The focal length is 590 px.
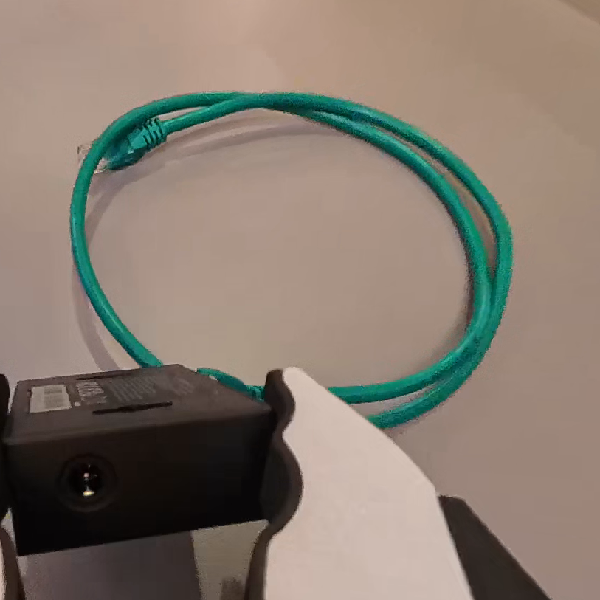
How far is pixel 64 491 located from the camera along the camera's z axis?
0.328 feet

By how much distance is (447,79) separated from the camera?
0.357m

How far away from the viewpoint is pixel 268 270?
0.259m

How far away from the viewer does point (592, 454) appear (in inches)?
9.50

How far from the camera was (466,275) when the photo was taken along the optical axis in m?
0.281

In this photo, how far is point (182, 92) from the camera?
0.314 meters

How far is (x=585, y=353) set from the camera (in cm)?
26.9

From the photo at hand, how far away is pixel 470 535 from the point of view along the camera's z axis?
8.7 cm

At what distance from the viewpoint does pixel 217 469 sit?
11.2cm
